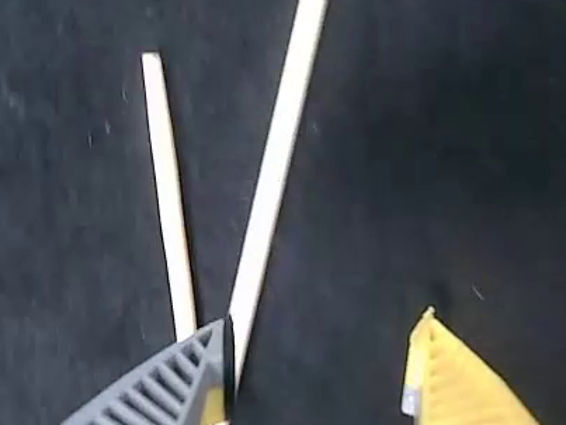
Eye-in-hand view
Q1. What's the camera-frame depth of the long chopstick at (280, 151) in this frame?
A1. It's about 6.4 in away.

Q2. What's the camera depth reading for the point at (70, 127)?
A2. The point at (70, 127) sits about 6.5 in away.

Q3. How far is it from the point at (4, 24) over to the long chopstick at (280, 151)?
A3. It comes to 3.0 in.

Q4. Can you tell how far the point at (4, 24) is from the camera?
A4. Approximately 6.3 in.

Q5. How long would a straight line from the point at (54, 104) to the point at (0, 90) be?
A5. It's about 0.6 in.

